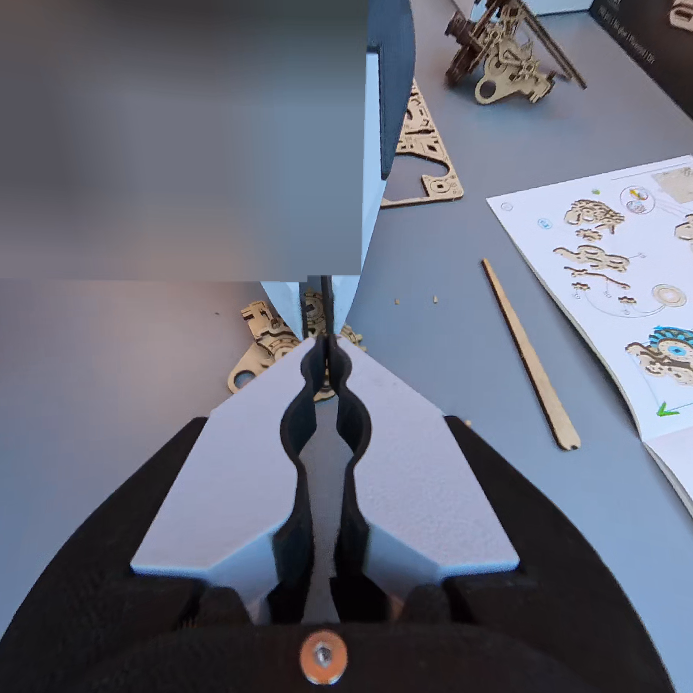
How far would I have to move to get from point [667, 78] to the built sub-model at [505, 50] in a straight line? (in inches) About 5 inches, straight-line.
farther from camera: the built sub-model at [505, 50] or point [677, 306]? The farther one is the built sub-model at [505, 50].
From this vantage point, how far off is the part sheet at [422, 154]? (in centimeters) Roughly 26 centimeters.
